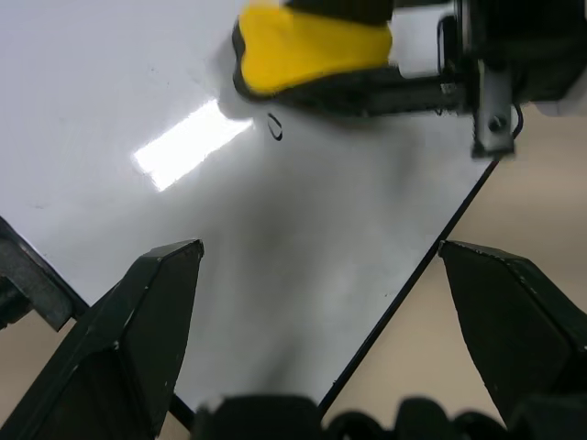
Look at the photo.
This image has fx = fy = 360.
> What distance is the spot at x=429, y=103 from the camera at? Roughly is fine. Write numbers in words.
five inches
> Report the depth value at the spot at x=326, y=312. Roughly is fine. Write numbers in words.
six inches
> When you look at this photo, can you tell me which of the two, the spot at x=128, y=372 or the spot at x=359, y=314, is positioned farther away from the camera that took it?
the spot at x=359, y=314
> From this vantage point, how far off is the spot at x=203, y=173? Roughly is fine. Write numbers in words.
five inches
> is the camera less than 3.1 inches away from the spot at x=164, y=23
no
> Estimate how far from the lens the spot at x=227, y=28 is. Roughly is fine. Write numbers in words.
six inches
